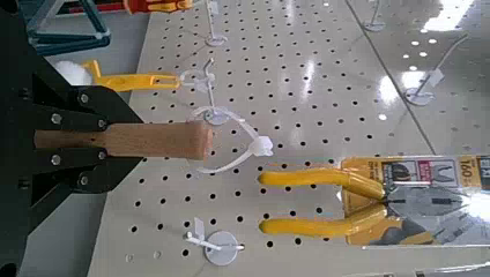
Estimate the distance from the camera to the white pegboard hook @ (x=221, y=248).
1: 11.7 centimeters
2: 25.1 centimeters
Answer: 2
